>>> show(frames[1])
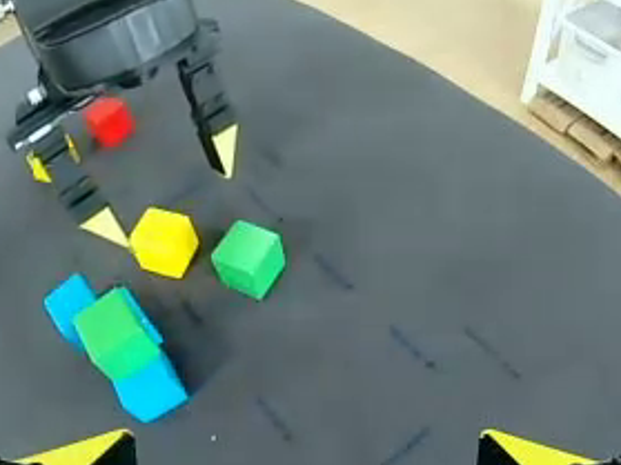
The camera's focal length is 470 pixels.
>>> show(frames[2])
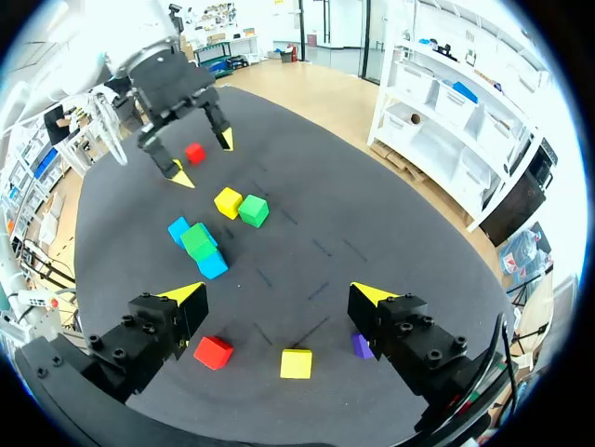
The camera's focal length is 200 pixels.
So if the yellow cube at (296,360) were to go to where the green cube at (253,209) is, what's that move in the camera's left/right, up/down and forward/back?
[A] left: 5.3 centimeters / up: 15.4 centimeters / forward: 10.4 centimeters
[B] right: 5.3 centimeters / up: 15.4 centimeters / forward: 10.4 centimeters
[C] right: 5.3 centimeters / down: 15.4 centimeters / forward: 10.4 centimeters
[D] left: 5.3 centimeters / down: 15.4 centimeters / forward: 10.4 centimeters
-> [A] left: 5.3 centimeters / up: 15.4 centimeters / forward: 10.4 centimeters
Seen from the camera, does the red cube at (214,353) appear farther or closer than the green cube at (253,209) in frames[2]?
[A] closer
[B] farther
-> [A] closer
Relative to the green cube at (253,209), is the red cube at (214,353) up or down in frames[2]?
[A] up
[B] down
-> [B] down
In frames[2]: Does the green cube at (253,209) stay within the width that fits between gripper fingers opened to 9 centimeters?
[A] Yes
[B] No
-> [A] Yes
